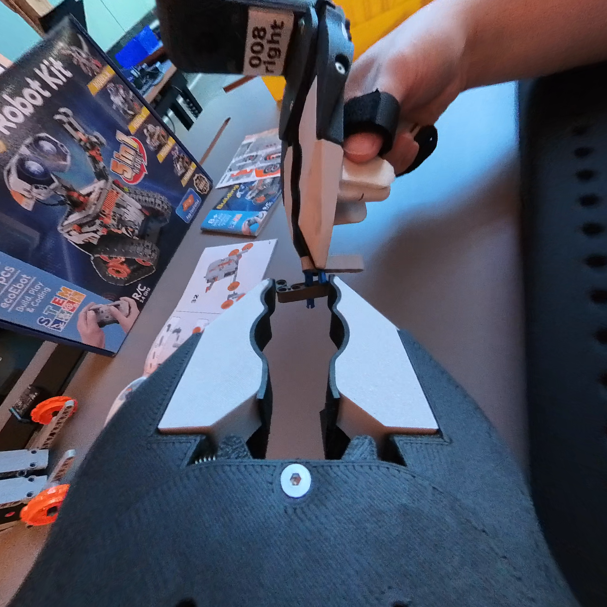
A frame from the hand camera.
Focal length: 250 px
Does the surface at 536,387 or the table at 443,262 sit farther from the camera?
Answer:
The table at 443,262
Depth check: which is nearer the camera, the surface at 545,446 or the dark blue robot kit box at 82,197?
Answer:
The surface at 545,446
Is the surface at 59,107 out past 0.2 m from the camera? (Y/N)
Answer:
Y
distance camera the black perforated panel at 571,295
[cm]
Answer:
Around 13.5 cm
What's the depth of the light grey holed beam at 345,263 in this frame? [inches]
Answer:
Around 5.9 in
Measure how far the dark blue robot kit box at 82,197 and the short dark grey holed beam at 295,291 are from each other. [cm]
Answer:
Around 31.3 cm
